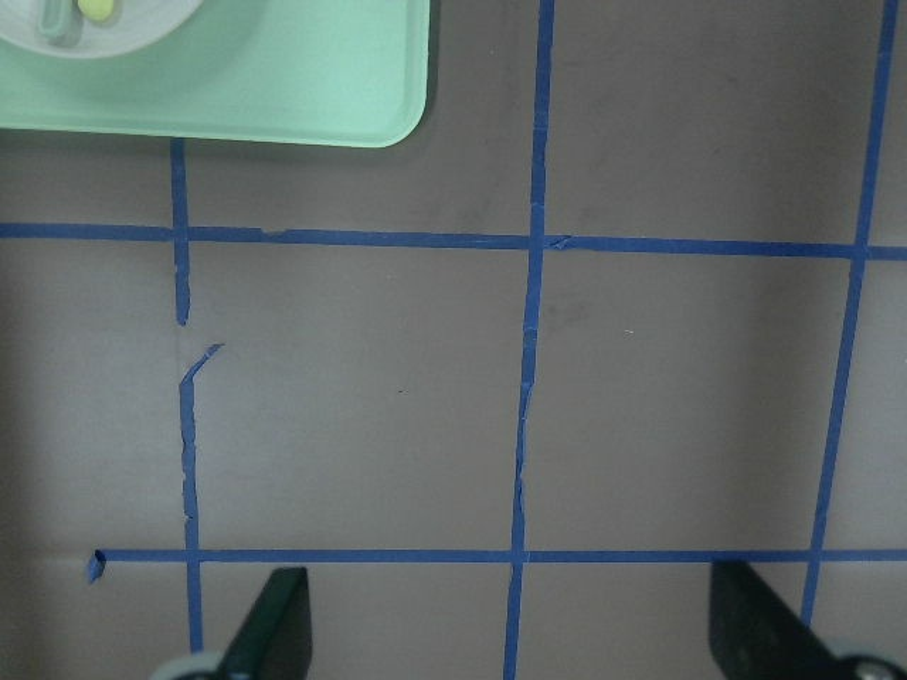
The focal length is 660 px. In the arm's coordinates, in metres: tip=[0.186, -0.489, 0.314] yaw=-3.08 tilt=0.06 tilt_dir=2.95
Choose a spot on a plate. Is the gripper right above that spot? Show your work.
Plate: pixel (92, 38)
Spot straight below the gripper: (451, 370)
Offset right in the image ≈ -0.224 m
Offset up in the image ≈ 0.226 m
Image right, in the arm's axes = (cos(yaw), sin(yaw)) = (cos(-3.08), sin(-3.08)) = (-0.998, -0.062)
Image up, in the arm's axes = (-sin(yaw), cos(yaw)) = (0.062, -0.998)
Move = offset right · image right + offset up · image up = -0.224 · (-0.998, -0.062) + 0.226 · (0.062, -0.998) = (0.238, -0.212) m
Target = tip + move = (0.186, -0.489) + (0.238, -0.212) = (0.424, -0.701) m
Length of the move = √(0.238² + (-0.212)²) = 0.319 m
Lined up (within 0.02 m)? 0.319 ≥ 0.02, so no
